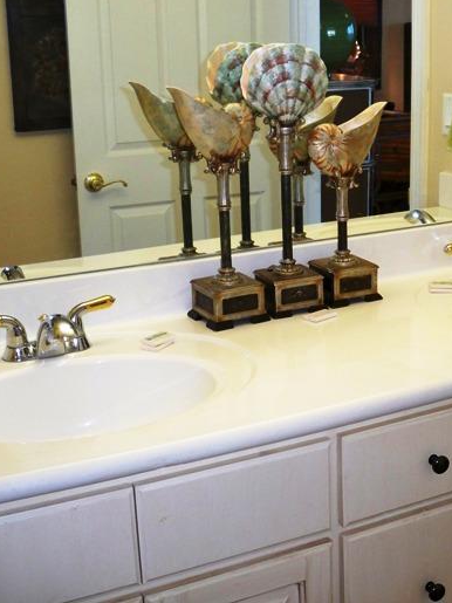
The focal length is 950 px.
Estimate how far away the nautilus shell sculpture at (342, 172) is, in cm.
185.3
